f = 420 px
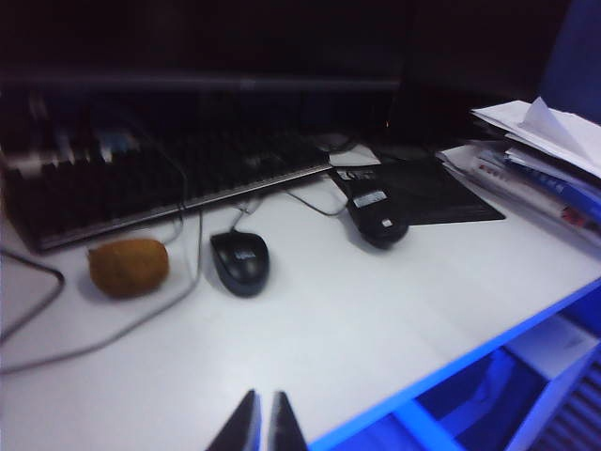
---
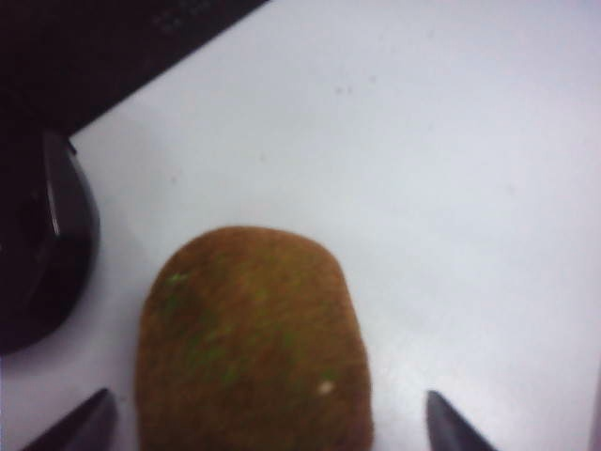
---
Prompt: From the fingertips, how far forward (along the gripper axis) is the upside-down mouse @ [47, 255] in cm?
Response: 2.4 cm

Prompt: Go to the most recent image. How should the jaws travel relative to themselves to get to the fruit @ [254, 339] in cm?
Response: Left by 0.2 cm; up by 1.6 cm; forward by 0.1 cm

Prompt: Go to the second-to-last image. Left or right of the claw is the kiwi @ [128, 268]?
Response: Left

